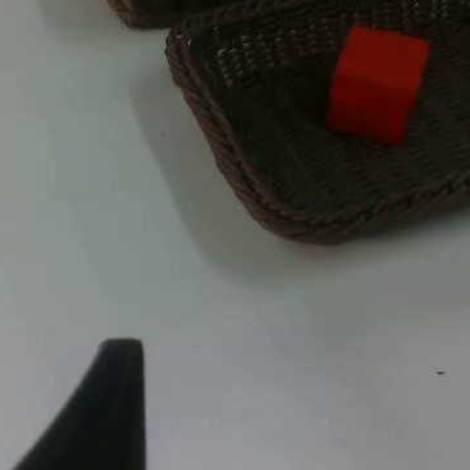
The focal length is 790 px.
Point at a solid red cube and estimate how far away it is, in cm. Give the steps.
Pixel: (380, 70)
Opposite edges: (362, 137), (390, 32)
Size in the image = √((390 − 362)² + (137 − 32)²) = 109 px
True size ≈ 6.8 cm
Depth = focal length × true size ÷ size in the image = 790 × 6.8 ÷ 109 = 49.3 cm
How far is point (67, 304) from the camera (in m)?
0.457
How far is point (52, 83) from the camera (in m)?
0.579
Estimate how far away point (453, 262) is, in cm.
46.8
